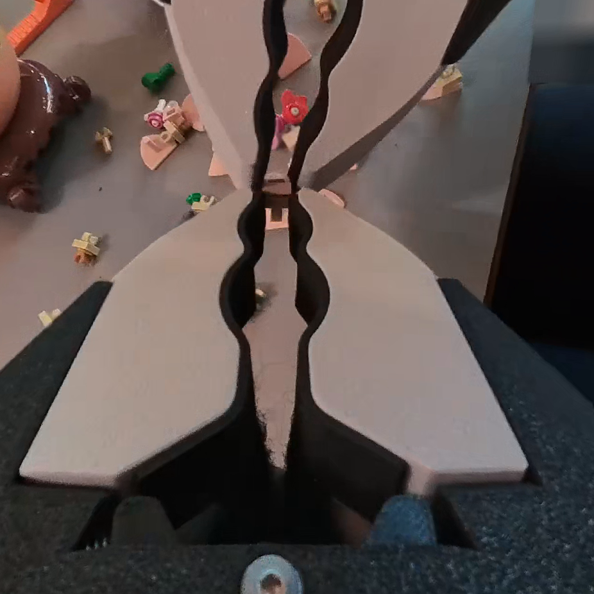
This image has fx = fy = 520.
Calculate the distance from the point at x=84, y=318 to the point at x=148, y=415. (in mm) Format: JSON
Answer: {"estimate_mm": 24}
What's the distance from my viewpoint to the point at x=518, y=399? (in mm) Format: JSON
Answer: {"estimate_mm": 77}
What's the distance to the point at x=381, y=473 from the camera position? (in mm) Format: JSON
Answer: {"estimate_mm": 70}
How far off is the point at x=318, y=112 from whoever took this picture? (in mm) Format: JSON
Answer: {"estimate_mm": 125}
Depth of the point at x=84, y=318 from the viewer? (in mm) Format: JSON
Answer: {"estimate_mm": 87}
What distance separates the point at x=148, y=415 from the camera? (in mm) Format: JSON
Answer: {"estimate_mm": 73}
